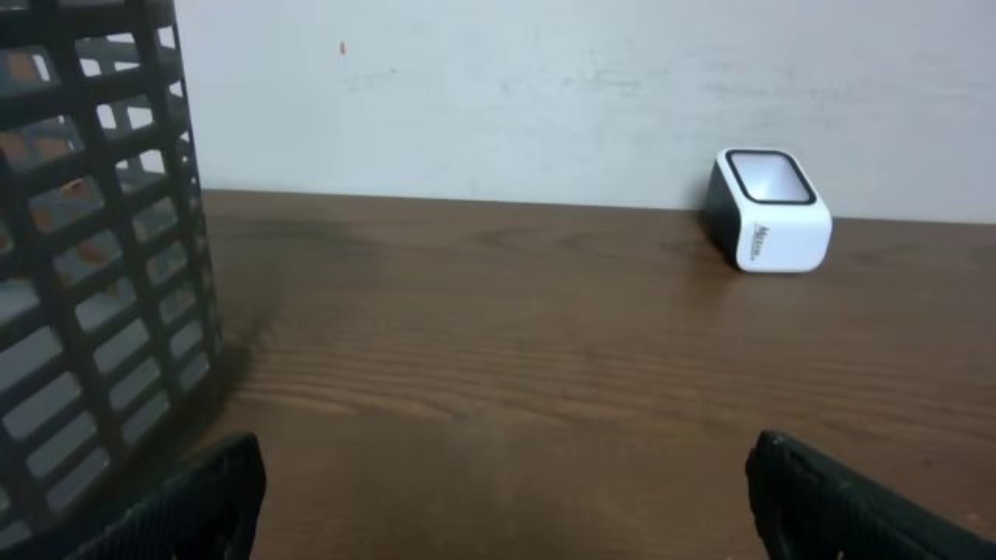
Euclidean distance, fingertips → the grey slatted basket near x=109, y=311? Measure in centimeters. 20.5 centimeters, roughly.
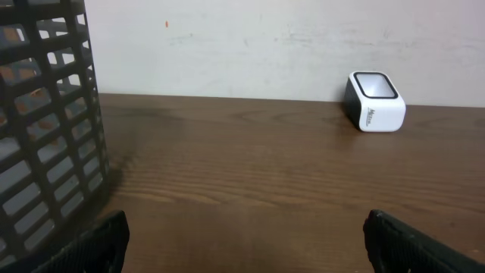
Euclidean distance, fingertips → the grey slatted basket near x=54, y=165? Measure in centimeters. 20.7 centimeters, roughly.
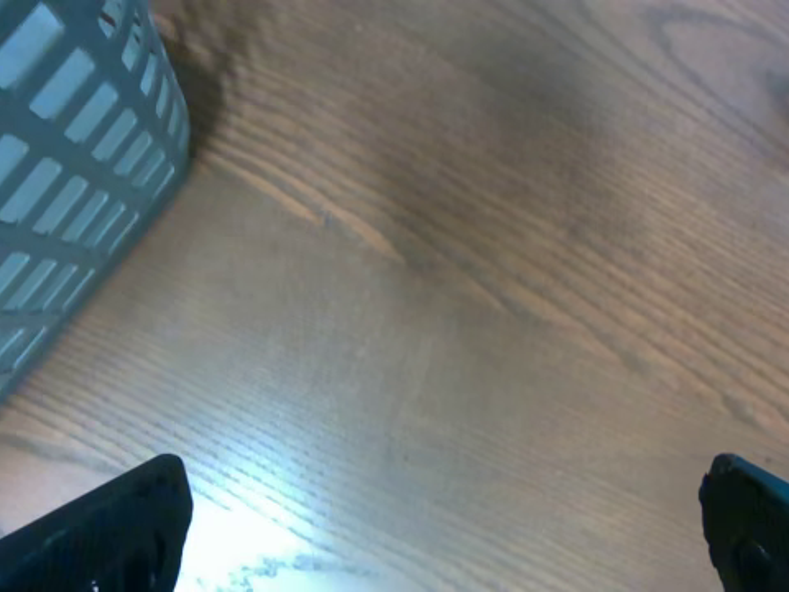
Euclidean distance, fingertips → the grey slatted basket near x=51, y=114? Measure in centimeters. 17.6 centimeters, roughly.
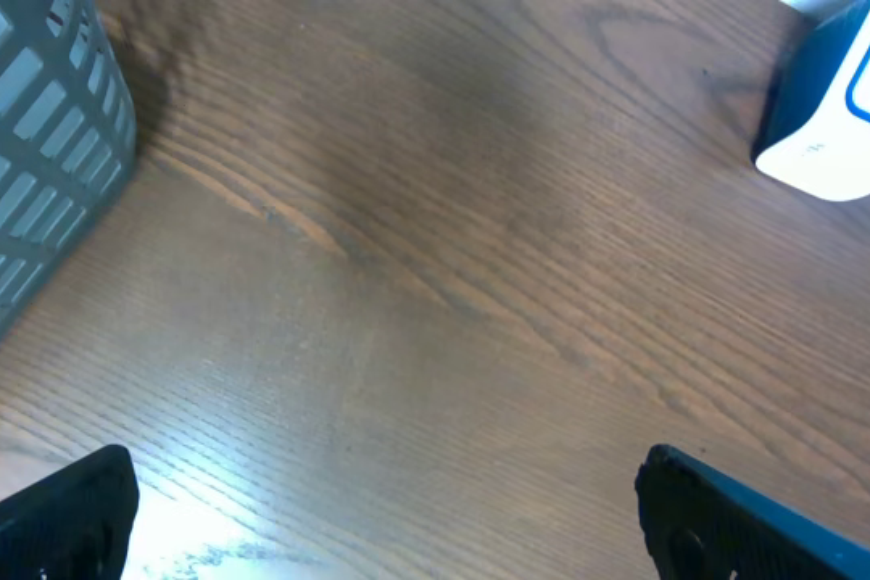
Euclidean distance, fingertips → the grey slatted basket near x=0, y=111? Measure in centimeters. 17.6 centimeters, roughly.
